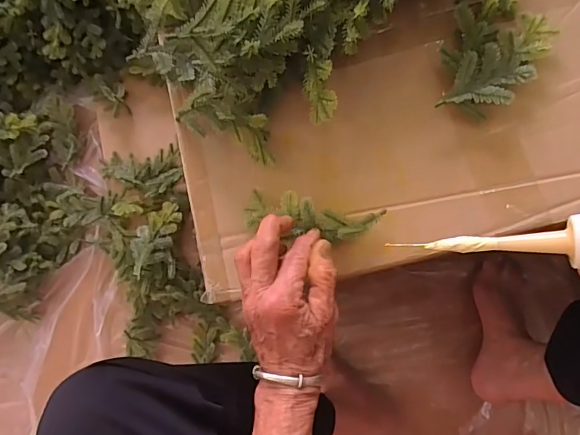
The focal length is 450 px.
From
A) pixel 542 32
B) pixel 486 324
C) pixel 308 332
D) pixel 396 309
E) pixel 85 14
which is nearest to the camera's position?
pixel 308 332

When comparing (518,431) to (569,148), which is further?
(518,431)

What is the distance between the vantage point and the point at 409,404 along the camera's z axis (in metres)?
0.672

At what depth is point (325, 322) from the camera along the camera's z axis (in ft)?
1.129

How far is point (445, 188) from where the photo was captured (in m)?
0.404

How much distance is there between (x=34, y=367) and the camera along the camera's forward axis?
741 mm

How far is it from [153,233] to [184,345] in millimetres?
195

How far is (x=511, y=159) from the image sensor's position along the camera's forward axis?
1.311 feet

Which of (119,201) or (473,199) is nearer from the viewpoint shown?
(473,199)

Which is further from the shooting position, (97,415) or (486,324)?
(486,324)

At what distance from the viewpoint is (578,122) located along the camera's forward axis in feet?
1.313

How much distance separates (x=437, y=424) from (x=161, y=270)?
0.467 m

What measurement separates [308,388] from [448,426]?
16.71 inches

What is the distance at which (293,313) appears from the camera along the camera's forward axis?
0.331 m

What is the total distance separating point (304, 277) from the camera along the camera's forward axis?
351mm

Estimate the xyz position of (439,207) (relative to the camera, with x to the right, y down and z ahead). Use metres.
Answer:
(0.135, -0.009, 0.403)

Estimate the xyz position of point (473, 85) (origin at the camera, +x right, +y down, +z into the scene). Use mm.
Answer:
(162, -116, 391)

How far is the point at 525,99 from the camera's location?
0.405 meters

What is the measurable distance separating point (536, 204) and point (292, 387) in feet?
0.854

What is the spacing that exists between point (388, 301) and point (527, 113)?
1.199 ft

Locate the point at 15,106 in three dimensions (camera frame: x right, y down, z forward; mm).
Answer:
(-465, -188, 786)

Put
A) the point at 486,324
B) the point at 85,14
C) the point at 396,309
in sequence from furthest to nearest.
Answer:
the point at 85,14, the point at 396,309, the point at 486,324

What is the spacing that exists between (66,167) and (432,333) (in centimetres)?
65.2
